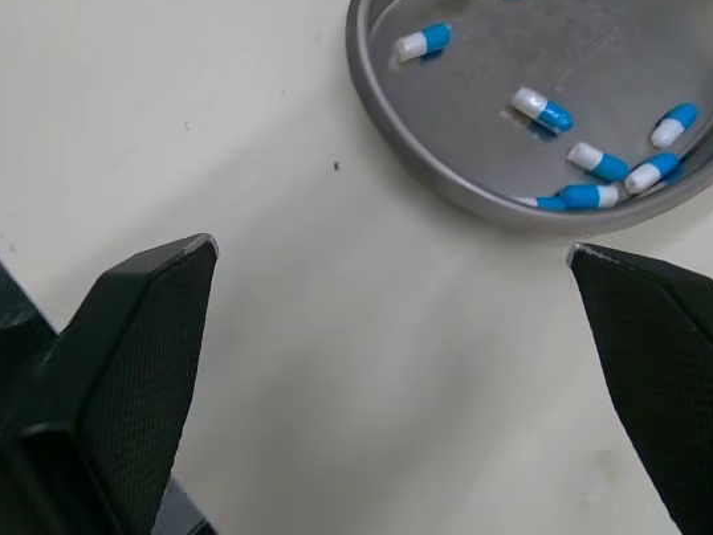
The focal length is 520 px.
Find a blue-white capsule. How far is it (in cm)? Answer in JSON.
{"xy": [532, 103], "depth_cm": 16.6}
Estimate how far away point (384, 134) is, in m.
0.145
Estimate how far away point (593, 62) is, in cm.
17.6
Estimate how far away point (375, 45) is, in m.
0.166
